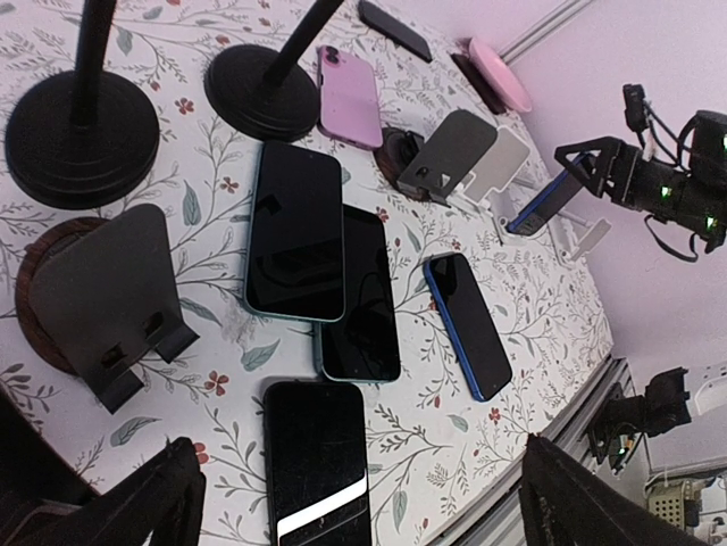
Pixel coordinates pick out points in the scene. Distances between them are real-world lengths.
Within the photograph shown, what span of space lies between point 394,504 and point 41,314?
25.7cm

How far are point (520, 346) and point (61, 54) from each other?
1.775 feet

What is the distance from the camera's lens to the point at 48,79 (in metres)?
0.184

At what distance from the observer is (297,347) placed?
0.255 m

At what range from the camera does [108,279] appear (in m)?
0.135

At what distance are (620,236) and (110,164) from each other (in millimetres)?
832

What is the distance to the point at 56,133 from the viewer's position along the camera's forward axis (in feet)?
0.587

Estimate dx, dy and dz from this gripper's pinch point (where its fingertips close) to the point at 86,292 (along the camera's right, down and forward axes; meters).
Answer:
(-0.109, -0.042, 0.034)

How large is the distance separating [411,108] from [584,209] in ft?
1.618

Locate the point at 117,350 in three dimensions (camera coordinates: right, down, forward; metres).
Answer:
(-0.122, 0.042, 0.166)

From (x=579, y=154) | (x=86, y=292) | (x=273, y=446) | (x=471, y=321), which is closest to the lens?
(x=86, y=292)

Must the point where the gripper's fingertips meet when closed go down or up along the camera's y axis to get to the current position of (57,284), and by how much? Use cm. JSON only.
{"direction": "up", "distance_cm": 4.6}

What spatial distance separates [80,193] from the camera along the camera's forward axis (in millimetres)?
186

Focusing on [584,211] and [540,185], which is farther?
[584,211]

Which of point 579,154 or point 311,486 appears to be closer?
point 311,486

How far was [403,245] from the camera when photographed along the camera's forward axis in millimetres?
358

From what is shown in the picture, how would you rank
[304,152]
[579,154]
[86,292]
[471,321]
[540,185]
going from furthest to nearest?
[540,185] → [579,154] → [471,321] → [304,152] → [86,292]

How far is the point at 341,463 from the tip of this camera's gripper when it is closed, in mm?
159

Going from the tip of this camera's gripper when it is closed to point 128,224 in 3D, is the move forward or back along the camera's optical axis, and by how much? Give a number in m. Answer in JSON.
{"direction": "forward", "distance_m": 0.037}

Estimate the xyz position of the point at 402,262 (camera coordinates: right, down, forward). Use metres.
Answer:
(0.039, -0.005, 0.350)

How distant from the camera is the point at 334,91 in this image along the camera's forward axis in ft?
1.213

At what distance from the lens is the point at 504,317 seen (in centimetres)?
42.1

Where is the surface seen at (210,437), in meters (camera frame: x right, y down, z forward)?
(-0.086, 0.098, 0.198)

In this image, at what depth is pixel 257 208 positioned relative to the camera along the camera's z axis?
0.265m

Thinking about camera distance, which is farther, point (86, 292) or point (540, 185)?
point (540, 185)

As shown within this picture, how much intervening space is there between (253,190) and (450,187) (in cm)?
21.0

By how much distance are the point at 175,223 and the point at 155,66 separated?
5.82 inches
